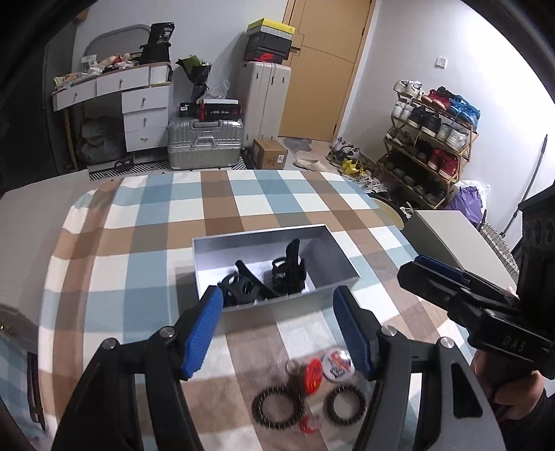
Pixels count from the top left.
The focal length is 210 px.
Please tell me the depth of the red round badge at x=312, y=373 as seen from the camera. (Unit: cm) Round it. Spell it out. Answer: Eighteen centimetres.
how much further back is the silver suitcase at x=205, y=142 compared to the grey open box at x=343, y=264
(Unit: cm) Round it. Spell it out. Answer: Ninety centimetres.
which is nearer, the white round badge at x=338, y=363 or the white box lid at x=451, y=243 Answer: The white round badge.
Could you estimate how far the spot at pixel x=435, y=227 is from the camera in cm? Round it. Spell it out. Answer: Forty-one centimetres.
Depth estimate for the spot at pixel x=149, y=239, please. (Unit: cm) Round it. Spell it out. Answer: Twenty-nine centimetres.
